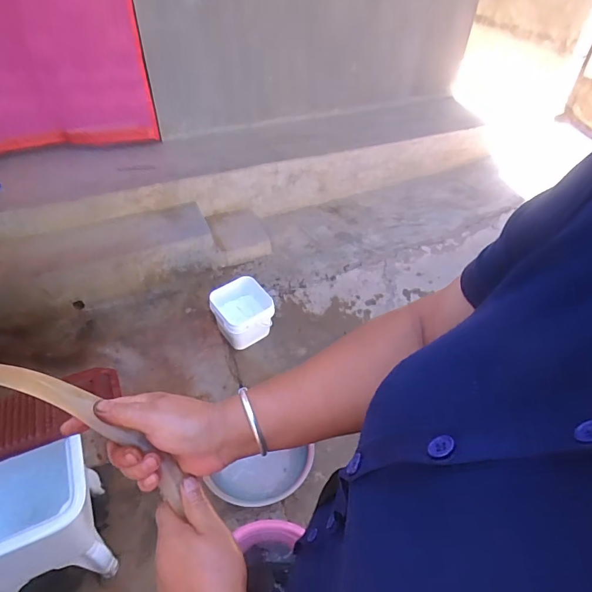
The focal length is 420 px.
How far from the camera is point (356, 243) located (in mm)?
2116

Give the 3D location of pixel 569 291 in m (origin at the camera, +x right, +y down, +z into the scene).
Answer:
(0.119, -0.002, 0.183)

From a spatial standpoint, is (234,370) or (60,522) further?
(234,370)

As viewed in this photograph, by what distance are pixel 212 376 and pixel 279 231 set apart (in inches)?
35.52

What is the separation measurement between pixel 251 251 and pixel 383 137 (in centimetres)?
127.0

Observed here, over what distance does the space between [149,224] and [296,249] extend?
2.256 ft

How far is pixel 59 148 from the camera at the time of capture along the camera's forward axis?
6.947 ft

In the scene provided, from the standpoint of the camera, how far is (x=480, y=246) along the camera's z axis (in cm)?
214.2

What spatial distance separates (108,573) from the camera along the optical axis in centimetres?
111.6

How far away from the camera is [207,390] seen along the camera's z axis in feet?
4.98

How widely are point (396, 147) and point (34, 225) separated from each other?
72.91 inches

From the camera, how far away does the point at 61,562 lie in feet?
3.33

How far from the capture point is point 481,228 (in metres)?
2.20

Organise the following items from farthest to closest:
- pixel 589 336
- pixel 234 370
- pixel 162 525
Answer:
pixel 234 370 > pixel 162 525 > pixel 589 336

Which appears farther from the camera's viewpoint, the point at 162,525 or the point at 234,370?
the point at 234,370

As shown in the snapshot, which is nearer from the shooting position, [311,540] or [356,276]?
[311,540]

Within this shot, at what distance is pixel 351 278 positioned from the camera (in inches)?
79.34

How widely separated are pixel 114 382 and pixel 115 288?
32.73 inches

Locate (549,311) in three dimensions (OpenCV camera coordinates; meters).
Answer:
(0.112, 0.007, 0.187)

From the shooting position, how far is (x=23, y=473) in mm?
1077

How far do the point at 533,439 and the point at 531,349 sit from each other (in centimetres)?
4.1

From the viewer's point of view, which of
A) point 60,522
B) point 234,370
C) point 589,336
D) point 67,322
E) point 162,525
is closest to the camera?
point 589,336

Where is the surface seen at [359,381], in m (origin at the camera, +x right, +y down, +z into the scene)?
(0.053, 0.072, 0.355)
